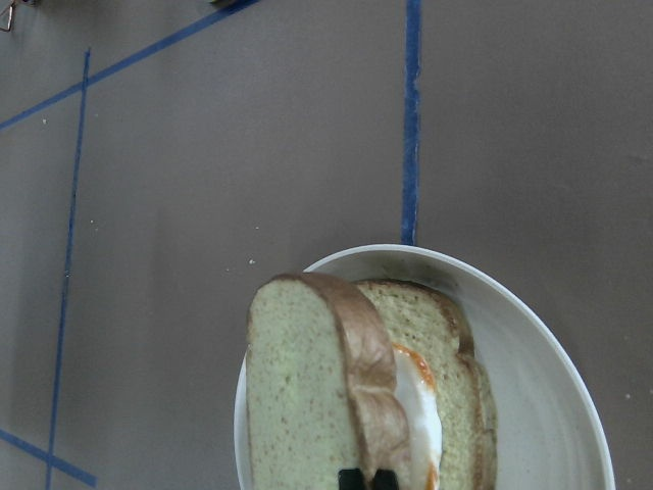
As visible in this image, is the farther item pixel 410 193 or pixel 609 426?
pixel 410 193

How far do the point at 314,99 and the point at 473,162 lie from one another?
0.122 meters

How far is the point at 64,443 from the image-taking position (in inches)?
18.32

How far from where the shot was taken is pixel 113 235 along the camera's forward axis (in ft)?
1.474

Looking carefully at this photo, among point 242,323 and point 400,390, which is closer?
point 400,390

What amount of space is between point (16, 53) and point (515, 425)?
76.8 centimetres

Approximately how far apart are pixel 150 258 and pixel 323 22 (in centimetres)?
24.0

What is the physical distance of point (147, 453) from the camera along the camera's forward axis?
0.384 meters

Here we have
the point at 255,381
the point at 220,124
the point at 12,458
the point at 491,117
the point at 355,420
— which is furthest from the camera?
the point at 12,458

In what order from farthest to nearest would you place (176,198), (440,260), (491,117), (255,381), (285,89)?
1. (176,198)
2. (285,89)
3. (491,117)
4. (440,260)
5. (255,381)

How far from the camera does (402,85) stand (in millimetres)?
275

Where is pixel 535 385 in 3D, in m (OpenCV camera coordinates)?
(0.092, 0.063, 0.208)

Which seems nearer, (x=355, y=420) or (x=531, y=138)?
(x=355, y=420)

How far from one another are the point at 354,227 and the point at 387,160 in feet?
0.144

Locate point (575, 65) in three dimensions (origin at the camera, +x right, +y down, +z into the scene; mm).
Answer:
(116, -83, 221)

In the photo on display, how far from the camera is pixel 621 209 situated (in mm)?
204

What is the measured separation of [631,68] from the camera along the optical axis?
8.16 inches

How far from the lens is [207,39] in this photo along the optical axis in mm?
392

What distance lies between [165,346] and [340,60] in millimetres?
259

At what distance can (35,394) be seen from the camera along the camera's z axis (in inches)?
20.20

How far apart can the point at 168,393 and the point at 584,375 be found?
0.983 feet

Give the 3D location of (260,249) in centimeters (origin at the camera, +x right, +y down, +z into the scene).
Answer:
(-4.7, 0.4, 33.1)

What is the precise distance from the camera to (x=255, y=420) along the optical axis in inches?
7.46
